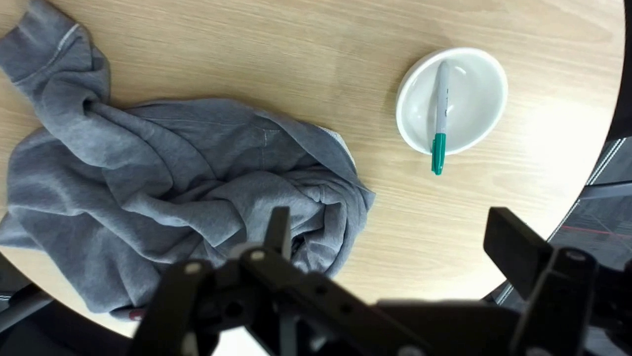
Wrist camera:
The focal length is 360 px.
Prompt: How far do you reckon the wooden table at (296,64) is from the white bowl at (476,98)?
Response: About 22cm, straight-line.

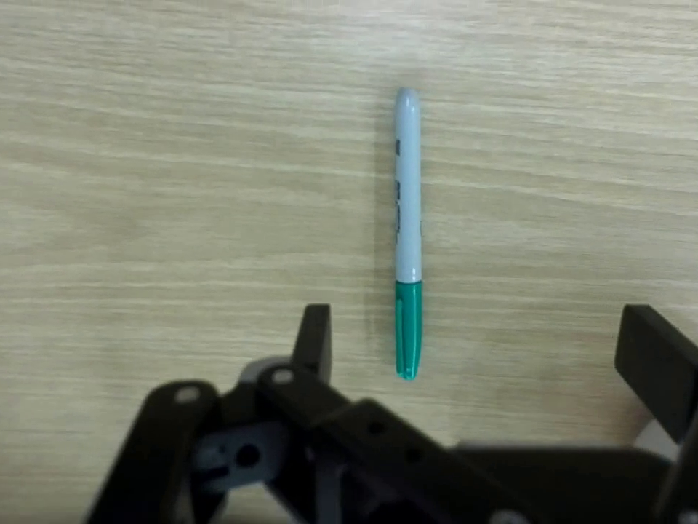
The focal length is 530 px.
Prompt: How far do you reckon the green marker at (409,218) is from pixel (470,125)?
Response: About 5cm, straight-line.

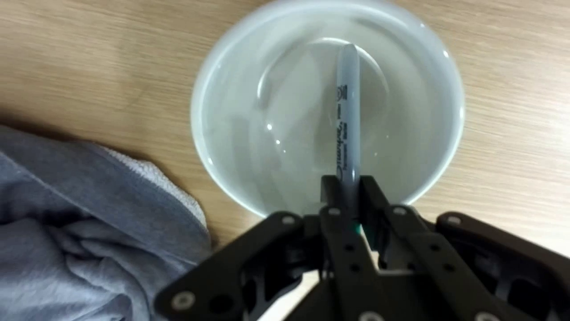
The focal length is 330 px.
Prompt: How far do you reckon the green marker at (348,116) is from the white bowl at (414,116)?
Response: About 4cm, straight-line.

